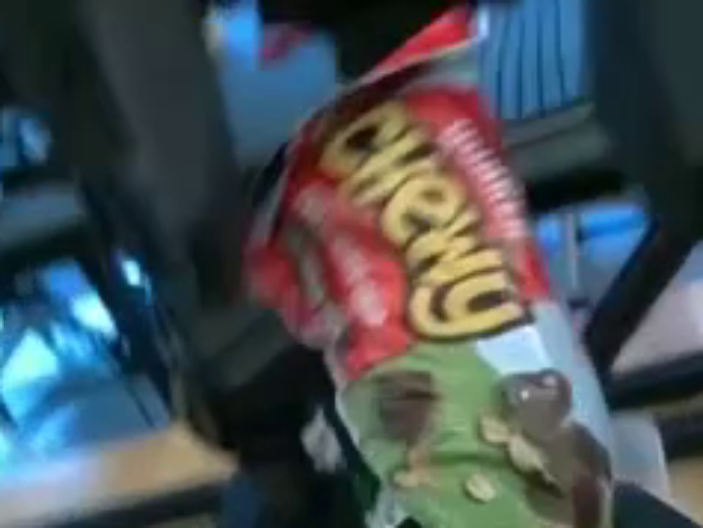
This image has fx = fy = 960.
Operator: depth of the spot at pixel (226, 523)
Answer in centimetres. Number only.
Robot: 59.7
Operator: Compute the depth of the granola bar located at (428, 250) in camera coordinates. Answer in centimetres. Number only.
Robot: 10.7
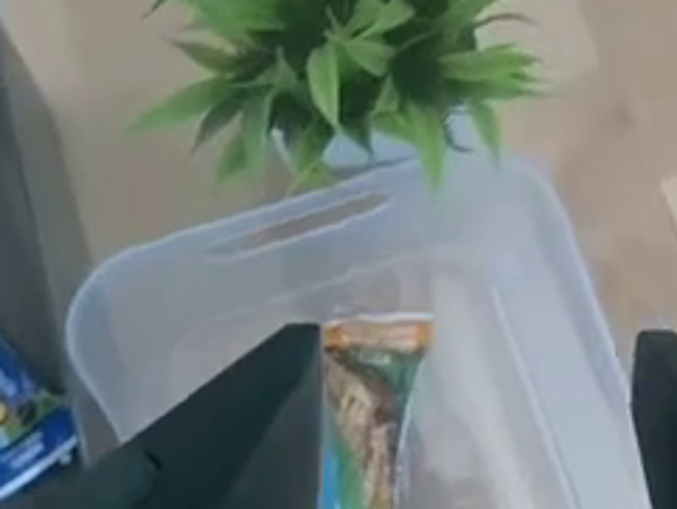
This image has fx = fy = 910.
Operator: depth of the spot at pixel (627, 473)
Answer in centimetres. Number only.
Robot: 30.3
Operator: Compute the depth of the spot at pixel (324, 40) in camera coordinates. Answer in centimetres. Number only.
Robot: 21.9
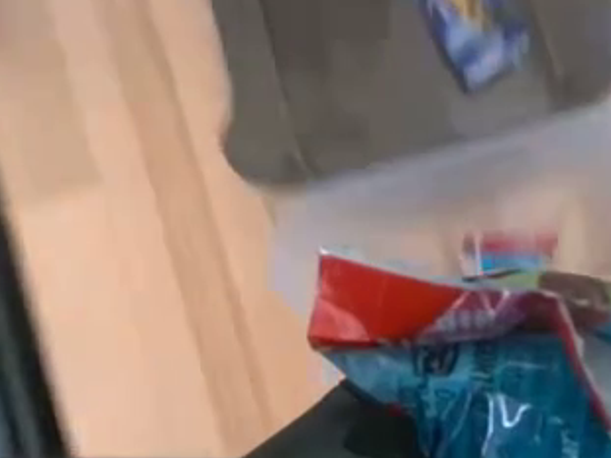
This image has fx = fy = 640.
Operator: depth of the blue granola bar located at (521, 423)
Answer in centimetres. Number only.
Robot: 6.2
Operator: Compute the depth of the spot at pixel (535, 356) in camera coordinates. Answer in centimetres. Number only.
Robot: 6.3
